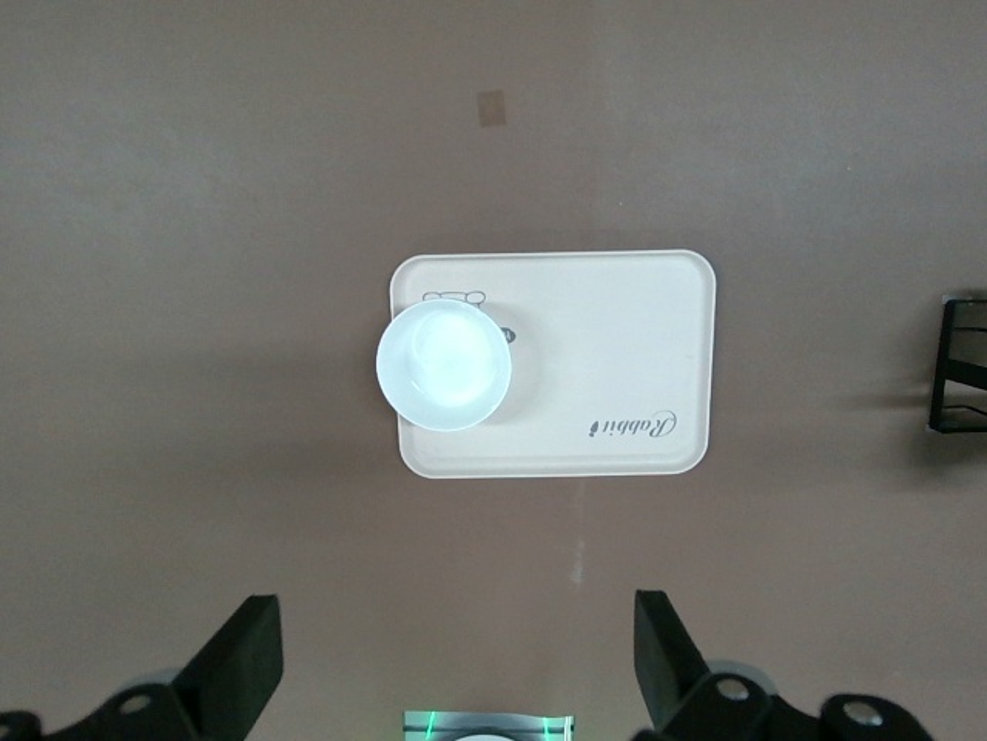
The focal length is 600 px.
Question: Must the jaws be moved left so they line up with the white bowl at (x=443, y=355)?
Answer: yes

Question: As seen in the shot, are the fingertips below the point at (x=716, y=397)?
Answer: Yes.

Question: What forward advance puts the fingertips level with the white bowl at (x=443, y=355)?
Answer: Roughly 408 mm.

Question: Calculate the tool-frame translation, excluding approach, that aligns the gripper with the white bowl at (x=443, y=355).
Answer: 42 mm left; 47 mm up.

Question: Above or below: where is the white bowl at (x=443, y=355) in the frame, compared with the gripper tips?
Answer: Above.

